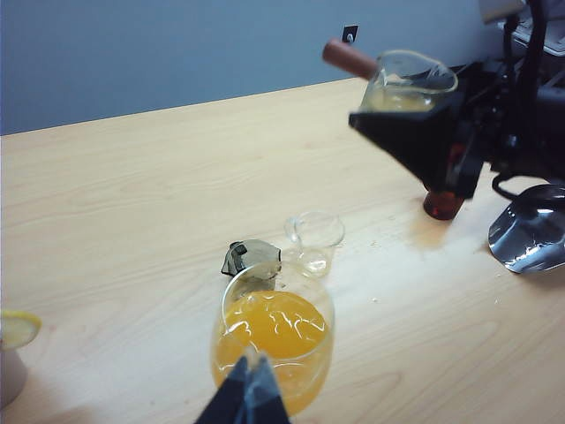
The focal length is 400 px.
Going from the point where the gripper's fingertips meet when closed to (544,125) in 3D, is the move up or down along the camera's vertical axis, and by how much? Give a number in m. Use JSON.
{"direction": "up", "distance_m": 0.093}

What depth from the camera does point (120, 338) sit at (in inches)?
16.12

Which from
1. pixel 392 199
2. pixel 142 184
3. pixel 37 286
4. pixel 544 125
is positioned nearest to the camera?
pixel 544 125

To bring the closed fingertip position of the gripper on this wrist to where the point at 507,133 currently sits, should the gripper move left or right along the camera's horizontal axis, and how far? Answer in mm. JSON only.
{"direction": "right", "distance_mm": 149}

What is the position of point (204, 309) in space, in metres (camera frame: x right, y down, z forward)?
(-0.095, 0.107, 0.444)

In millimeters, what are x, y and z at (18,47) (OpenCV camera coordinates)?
(-996, -609, 1470)

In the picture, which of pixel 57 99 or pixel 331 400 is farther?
pixel 57 99

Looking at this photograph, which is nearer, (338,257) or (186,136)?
(338,257)

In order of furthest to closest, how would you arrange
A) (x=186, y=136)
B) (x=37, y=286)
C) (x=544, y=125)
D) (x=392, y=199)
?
(x=186, y=136) → (x=392, y=199) → (x=37, y=286) → (x=544, y=125)

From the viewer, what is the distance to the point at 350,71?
31.7 centimetres

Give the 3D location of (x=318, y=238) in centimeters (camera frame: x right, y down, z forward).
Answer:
(3.8, 3.4, 54.0)

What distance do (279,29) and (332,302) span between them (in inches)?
73.59

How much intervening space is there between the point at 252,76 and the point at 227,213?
1721mm

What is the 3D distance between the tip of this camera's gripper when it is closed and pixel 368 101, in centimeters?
24.7

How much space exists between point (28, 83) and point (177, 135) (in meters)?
1.279

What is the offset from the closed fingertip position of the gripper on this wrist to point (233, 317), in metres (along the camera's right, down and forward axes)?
(-0.022, 0.020, 0.128)

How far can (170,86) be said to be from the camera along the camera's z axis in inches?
74.79

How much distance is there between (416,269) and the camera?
52.0cm

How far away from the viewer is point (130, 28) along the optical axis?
5.385ft

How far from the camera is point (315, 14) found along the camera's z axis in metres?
2.087

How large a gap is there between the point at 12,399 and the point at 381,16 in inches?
98.24

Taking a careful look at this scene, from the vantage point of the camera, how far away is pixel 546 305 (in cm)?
50.2

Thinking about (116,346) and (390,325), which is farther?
(390,325)

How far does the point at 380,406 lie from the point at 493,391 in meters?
0.124

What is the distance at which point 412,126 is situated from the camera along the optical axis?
0.267m

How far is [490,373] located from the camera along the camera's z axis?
0.427 m

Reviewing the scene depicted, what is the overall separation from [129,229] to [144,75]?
1501 millimetres
